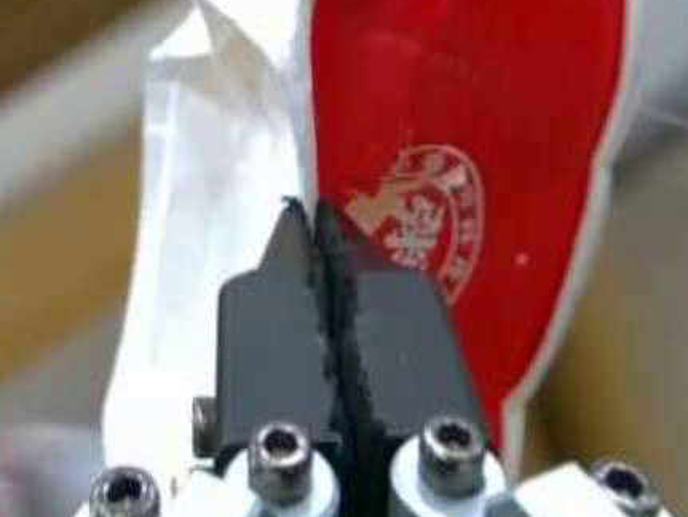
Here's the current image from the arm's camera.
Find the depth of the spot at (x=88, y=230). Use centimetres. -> It's roughly 62.7 centimetres from the lens.
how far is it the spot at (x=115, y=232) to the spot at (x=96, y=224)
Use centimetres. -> ~1.7 centimetres
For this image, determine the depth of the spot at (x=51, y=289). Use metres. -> It's about 0.623 metres away.
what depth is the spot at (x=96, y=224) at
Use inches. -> Looks like 24.7 inches.
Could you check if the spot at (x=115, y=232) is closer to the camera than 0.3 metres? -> no
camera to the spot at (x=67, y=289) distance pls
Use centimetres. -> I'd estimate 62.6 centimetres.
